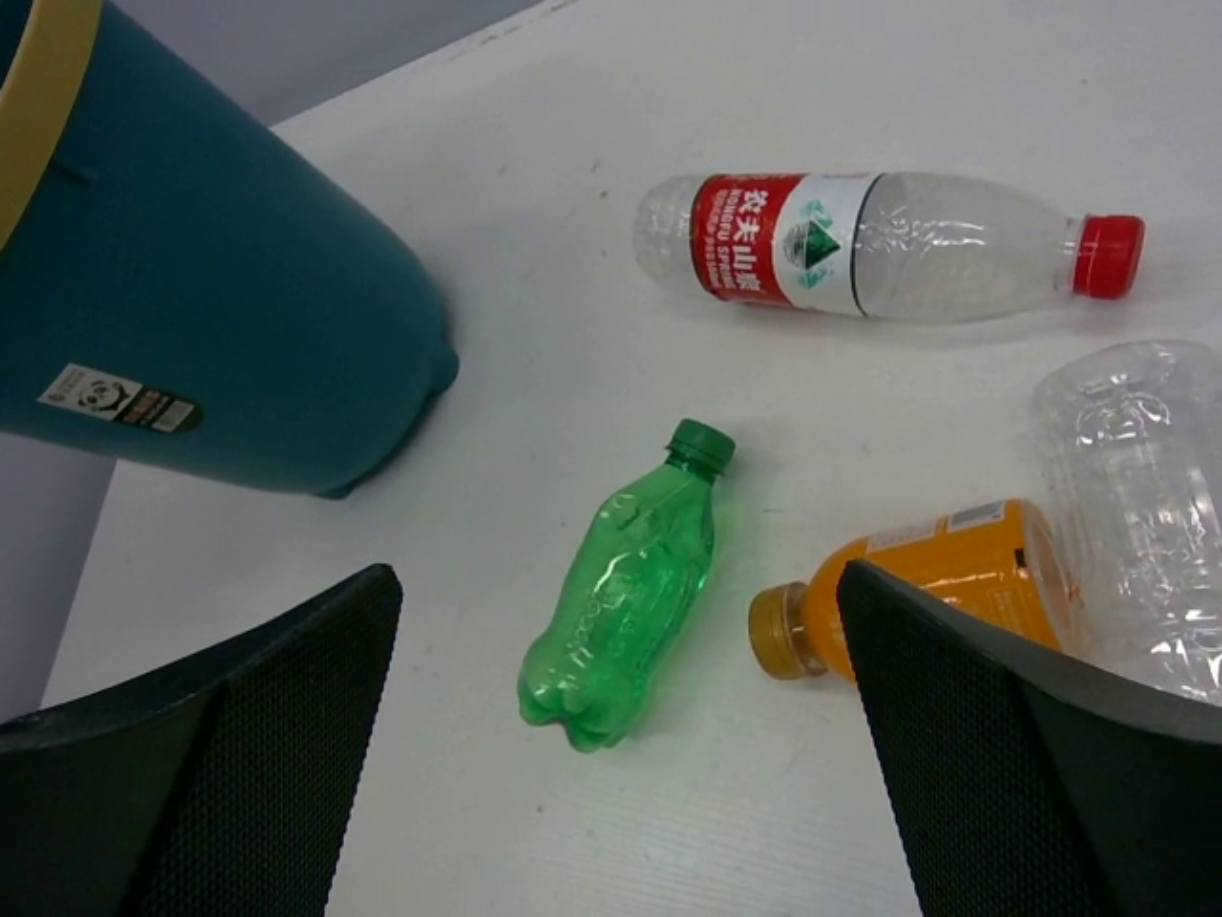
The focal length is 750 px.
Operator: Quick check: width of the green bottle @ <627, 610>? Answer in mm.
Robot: My estimate is 60 millimeters.
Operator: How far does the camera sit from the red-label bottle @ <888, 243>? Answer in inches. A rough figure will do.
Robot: Looks like 12 inches.
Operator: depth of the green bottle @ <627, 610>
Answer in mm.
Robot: It's 346 millimeters away.
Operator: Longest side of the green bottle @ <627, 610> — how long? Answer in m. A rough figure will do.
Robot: Approximately 0.15 meters.
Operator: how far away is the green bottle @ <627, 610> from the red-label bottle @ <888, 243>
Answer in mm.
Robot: They're about 197 millimeters apart.
